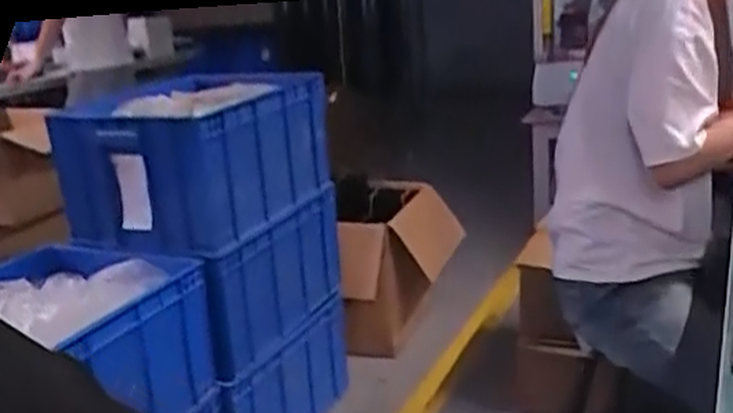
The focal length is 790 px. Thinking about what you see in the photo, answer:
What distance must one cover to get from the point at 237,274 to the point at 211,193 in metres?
0.178

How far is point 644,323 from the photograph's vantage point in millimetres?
1175

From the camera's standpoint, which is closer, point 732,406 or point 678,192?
point 732,406

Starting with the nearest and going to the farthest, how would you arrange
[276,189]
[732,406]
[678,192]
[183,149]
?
[732,406]
[678,192]
[183,149]
[276,189]

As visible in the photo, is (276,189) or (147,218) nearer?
(147,218)

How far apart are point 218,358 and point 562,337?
2.559 ft

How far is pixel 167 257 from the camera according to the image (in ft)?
4.744

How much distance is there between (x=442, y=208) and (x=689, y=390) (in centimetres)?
83.4

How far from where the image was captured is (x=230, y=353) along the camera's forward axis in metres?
1.486

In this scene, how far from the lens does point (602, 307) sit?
1223 millimetres

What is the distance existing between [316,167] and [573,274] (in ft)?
2.052

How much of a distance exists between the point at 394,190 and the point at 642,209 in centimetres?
104.9

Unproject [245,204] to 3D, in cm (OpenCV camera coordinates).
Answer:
(-23.4, -0.4, 152.0)

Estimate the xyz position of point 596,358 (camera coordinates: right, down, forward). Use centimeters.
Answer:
(50.0, 33.1, 170.4)

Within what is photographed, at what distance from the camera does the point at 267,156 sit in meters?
1.534

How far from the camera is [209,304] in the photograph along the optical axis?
1.461 metres

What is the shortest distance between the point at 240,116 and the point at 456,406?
1.108m

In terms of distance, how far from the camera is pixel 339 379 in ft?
6.201

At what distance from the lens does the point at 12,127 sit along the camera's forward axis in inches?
96.31

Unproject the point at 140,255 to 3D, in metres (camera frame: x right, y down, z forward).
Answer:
(-0.422, 0.091, 1.467)

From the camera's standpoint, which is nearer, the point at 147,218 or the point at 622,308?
the point at 622,308

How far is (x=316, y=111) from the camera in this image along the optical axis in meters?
1.701

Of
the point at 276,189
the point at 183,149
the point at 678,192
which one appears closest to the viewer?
the point at 678,192
